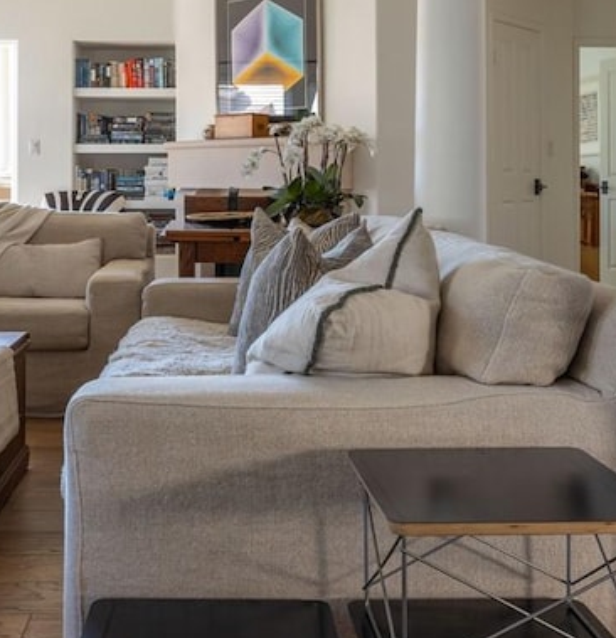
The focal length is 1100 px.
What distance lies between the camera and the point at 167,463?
177 centimetres

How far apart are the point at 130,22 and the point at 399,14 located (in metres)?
2.61

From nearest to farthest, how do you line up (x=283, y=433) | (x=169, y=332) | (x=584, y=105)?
(x=283, y=433) < (x=169, y=332) < (x=584, y=105)

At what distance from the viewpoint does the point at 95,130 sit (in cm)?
868

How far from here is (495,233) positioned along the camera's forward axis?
763 centimetres

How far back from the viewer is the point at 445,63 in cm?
391

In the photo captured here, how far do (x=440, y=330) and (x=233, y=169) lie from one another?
4.99 metres

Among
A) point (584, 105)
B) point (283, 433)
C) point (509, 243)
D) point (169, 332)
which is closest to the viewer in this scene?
point (283, 433)

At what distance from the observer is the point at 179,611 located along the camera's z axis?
5.51 ft

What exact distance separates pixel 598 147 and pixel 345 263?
8261mm

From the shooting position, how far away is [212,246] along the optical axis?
16.6 ft

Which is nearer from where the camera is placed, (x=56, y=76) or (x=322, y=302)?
(x=322, y=302)

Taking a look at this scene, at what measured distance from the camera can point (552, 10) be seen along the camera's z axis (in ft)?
26.0

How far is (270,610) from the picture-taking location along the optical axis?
5.58 feet

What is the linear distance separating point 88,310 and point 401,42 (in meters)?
3.14

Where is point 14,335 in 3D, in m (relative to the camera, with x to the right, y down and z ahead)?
(-0.99, 0.06, 3.65)

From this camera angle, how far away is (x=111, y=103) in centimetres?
882

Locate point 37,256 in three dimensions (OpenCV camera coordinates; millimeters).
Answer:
(-1240, -288, 4981)

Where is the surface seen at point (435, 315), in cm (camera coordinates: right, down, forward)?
(24, -1, 210)

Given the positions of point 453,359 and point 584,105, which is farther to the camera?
point 584,105

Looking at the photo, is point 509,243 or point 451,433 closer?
point 451,433

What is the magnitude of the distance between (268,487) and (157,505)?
186 mm

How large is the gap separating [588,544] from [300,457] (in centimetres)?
50
